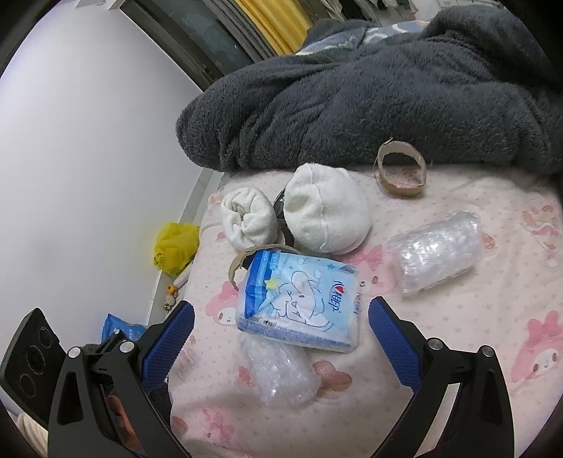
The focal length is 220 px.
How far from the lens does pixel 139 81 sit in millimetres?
1122

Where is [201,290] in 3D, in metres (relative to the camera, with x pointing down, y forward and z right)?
(0.063, 0.238, -0.094)

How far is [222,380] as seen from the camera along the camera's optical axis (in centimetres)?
15.3

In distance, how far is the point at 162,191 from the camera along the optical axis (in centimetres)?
125.7

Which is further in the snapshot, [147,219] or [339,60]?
[147,219]

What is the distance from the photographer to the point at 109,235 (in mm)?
879

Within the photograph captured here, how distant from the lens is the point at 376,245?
0.517ft

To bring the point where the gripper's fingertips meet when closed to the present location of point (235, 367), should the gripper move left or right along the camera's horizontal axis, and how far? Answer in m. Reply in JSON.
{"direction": "left", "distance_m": 0.039}

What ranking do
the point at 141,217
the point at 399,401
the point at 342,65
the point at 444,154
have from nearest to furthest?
the point at 399,401
the point at 444,154
the point at 342,65
the point at 141,217

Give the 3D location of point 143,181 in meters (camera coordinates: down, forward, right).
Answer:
(-0.352, 1.130, -0.869)

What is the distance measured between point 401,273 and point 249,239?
0.136m

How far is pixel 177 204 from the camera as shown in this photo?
1350mm

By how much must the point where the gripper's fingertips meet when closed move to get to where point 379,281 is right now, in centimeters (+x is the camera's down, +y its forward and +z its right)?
(-0.6, 0.9, 6.8)

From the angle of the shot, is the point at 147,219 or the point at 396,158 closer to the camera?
the point at 396,158

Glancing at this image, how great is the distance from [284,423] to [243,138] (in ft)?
1.040

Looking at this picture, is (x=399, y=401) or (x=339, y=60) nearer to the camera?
(x=399, y=401)

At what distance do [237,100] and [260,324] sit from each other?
0.890 ft

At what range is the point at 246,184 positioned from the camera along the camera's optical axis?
30.7 cm

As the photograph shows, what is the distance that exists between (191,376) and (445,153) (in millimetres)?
333

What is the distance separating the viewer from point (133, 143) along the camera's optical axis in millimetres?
1086

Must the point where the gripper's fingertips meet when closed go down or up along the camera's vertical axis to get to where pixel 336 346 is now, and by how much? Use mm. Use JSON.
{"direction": "down", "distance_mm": 26}

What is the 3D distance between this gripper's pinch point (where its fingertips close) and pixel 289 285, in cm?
1.0

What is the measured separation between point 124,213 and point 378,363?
1.305m

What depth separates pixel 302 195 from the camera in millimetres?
151

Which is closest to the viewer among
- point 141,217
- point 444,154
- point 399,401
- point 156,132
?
point 399,401

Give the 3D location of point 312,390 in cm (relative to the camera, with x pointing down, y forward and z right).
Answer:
(8.5, 9.8, 1.8)

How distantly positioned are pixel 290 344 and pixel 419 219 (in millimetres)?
136
